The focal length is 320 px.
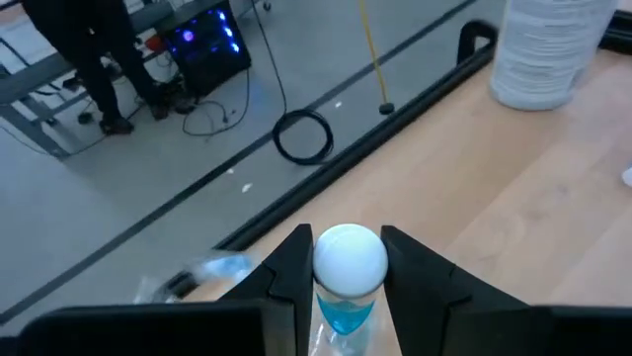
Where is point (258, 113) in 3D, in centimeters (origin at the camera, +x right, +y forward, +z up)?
(-37.2, 197.4, 41.8)

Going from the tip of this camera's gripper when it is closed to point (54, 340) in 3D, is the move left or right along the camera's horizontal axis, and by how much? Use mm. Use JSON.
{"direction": "left", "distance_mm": 41}

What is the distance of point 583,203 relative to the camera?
0.334 m

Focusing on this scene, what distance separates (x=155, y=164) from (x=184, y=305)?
6.909ft

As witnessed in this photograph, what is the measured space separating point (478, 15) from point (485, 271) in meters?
2.309

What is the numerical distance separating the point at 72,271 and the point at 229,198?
0.840m

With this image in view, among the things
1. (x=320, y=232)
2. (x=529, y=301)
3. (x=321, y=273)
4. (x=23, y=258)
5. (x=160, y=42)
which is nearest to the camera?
(x=321, y=273)

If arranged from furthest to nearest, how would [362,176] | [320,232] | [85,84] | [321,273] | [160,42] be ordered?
1. [160,42]
2. [85,84]
3. [362,176]
4. [320,232]
5. [321,273]

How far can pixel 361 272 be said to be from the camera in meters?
0.087

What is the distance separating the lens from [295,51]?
7.636 feet

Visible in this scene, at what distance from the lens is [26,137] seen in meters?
2.493

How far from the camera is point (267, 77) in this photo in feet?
7.240

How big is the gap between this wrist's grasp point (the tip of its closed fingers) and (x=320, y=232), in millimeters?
278

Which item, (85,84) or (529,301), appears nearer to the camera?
(529,301)

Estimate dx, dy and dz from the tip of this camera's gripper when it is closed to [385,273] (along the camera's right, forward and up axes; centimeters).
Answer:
(0.9, -1.9, -0.7)

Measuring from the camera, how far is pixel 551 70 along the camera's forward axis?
1.226 feet

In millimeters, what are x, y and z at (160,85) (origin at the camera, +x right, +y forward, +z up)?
(-1114, 2240, 672)

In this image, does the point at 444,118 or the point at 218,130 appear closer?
the point at 444,118

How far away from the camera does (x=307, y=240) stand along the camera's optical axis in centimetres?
9.3

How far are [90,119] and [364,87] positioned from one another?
2.073 meters

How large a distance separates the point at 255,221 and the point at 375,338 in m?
0.188

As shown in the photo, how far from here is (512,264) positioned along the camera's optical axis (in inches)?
12.32

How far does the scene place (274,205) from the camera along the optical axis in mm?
400

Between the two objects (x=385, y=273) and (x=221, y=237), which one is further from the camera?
(x=221, y=237)

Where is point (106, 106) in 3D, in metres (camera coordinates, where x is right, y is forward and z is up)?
(-1.378, 2.057, 0.484)

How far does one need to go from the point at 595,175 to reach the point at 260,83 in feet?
6.768

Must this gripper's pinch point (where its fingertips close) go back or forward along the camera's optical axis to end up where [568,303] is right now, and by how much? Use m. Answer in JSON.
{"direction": "forward", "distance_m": 0.173}
